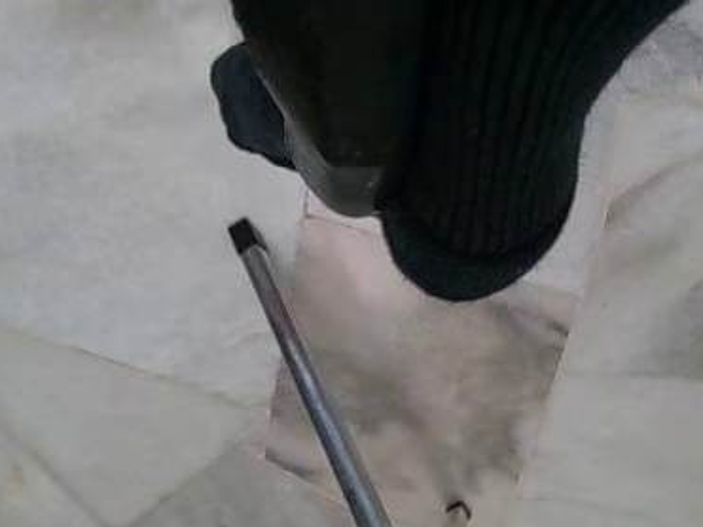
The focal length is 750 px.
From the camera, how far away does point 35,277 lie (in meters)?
0.73

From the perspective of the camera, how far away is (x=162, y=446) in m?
0.82

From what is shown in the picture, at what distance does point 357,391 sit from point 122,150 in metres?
0.34

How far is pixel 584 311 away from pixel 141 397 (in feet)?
1.56

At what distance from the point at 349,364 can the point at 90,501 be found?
0.33 meters

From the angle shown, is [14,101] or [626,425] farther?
[626,425]

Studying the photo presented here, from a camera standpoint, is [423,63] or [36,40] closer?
[423,63]

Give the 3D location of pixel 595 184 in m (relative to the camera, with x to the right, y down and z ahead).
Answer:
(0.244, -0.078, 0.744)

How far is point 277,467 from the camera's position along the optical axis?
847 mm

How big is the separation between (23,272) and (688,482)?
80.0 centimetres

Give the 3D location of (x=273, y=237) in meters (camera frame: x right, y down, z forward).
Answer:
(-0.073, -0.025, 0.734)

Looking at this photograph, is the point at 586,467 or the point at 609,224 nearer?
the point at 609,224

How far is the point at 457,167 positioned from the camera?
2.78 inches

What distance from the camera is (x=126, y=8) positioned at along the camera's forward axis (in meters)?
0.64

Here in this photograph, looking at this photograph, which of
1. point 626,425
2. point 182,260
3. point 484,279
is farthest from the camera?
point 626,425

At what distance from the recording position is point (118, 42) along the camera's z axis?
652 mm

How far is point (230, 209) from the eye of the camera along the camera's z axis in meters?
0.72

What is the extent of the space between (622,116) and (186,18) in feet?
1.34

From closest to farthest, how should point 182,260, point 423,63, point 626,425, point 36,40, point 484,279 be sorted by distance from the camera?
1. point 423,63
2. point 484,279
3. point 36,40
4. point 182,260
5. point 626,425

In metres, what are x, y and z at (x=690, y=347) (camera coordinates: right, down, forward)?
(0.386, 0.096, 0.841)

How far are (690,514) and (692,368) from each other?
0.739 ft

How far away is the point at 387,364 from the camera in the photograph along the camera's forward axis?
0.81 metres

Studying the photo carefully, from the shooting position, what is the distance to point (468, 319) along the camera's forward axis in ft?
2.60
